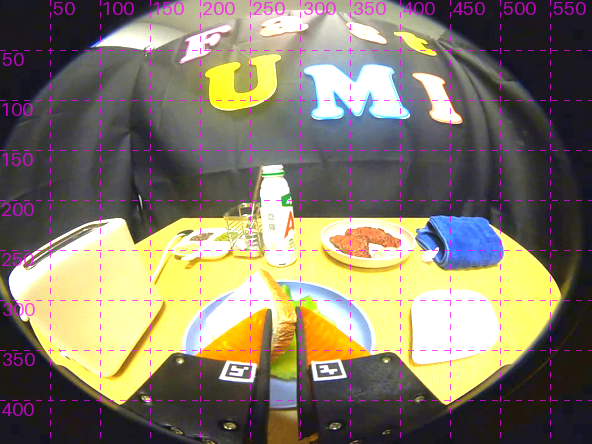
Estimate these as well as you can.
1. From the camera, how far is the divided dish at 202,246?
Roughly 44.0 cm.
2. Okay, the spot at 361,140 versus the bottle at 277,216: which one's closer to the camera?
The bottle at 277,216.
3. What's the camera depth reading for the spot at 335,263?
Roughly 37.1 cm.
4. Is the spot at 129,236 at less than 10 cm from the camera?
No.
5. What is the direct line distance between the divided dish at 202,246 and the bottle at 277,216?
Roughly 22.6 cm.
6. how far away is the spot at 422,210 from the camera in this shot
Roughly 65.7 cm.
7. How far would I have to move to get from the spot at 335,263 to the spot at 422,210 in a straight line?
Roughly 51.4 cm.
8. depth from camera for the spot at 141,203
Roughly 78.3 cm.
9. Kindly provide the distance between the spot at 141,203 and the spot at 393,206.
Roughly 111.2 cm.
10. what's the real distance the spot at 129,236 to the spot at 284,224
Roughly 24.8 cm.
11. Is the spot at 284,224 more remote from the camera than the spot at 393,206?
No.
